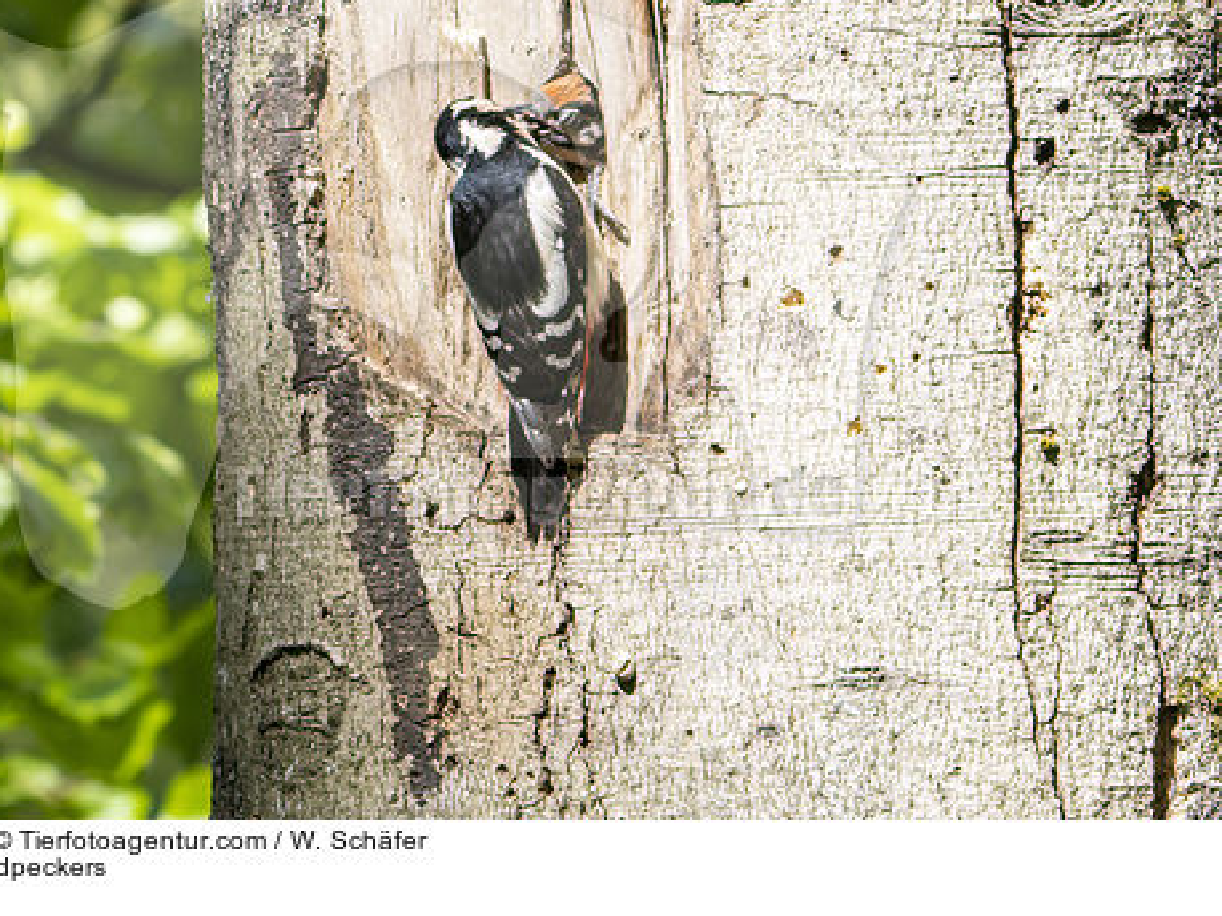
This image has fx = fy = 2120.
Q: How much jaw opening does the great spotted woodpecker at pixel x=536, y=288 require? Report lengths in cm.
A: approx. 7.0 centimetres
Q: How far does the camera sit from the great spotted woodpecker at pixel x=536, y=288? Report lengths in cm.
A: approx. 106.4 centimetres
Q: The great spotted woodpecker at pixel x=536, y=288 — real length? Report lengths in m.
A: approx. 0.215 metres
